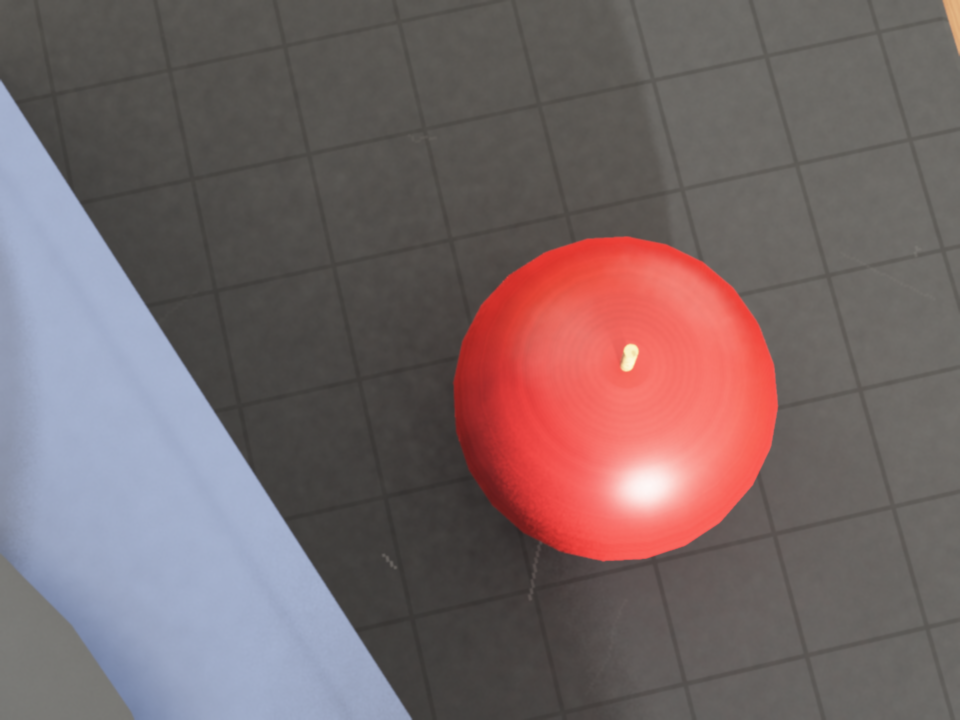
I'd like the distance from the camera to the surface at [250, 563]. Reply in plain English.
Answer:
From the viewpoint of this photo, the surface at [250, 563] is 25.8 cm away.
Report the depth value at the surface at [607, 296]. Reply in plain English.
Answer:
As far as I can tell, the surface at [607, 296] is 36.6 cm from the camera.
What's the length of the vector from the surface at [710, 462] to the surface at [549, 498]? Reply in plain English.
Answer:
The surface at [549, 498] lies at a distance from the surface at [710, 462] of about 3.0 cm.
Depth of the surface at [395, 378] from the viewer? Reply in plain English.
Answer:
The z-distance from the camera to the surface at [395, 378] is 41.9 cm.
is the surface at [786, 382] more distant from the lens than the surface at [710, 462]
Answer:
yes
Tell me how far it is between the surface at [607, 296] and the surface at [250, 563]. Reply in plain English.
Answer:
Measured point to point, the surface at [607, 296] and the surface at [250, 563] are 12.7 cm apart.
